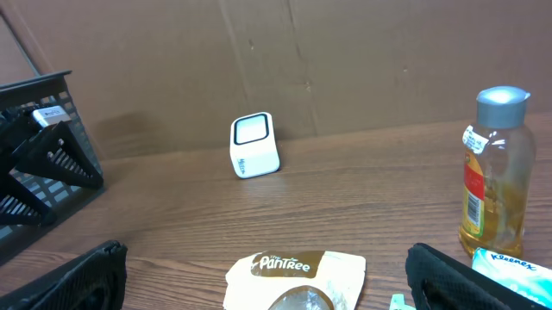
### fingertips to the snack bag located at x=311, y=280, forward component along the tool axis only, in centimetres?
11.6 cm

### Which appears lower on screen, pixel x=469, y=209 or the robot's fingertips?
the robot's fingertips

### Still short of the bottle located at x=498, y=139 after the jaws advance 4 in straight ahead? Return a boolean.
true

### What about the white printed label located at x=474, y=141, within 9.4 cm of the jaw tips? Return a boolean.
false

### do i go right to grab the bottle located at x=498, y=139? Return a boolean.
true

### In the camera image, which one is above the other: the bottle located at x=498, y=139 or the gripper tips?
the bottle located at x=498, y=139

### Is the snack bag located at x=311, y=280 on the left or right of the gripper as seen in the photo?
right

